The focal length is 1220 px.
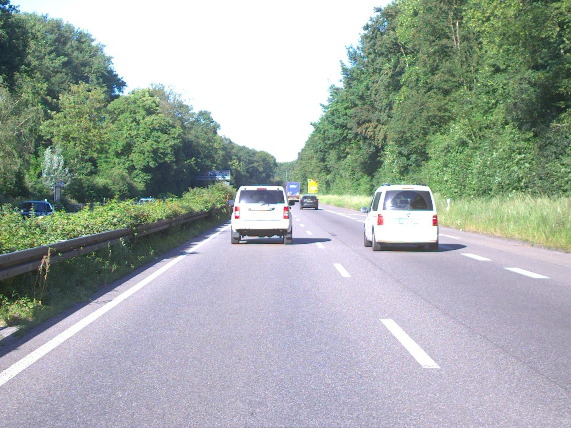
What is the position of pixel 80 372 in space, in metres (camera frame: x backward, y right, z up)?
(-10.37, -1.74, -1.34)

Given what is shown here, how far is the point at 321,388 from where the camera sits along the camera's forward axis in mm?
9692

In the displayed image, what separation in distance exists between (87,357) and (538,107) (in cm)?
4085

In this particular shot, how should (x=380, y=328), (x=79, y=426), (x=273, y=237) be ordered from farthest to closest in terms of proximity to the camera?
(x=273, y=237)
(x=380, y=328)
(x=79, y=426)

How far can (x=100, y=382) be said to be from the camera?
9.88 m

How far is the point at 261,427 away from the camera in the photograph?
8108 mm

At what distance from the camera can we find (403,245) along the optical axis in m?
32.1

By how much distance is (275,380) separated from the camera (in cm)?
1010

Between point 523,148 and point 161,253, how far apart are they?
31481 millimetres

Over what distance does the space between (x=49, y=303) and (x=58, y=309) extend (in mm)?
197

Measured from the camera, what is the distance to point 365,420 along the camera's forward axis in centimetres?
837

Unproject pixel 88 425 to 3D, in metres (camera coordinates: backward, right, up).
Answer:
(-8.08, -1.30, -1.39)

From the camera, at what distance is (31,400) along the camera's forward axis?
8.95 meters

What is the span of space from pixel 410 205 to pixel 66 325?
18526mm

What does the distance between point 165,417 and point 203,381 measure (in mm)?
1487

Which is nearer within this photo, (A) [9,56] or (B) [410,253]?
(B) [410,253]

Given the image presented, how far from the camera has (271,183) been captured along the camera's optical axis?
35.6 meters

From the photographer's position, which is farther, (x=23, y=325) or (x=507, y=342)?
(x=23, y=325)

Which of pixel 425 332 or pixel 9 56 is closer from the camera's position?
pixel 425 332

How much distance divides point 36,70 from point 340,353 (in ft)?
191

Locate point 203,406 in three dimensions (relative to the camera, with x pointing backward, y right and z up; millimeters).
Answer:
(-8786, -587, -1377)

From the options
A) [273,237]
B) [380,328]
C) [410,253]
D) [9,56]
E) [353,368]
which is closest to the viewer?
[353,368]

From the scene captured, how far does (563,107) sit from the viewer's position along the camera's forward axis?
49713 mm
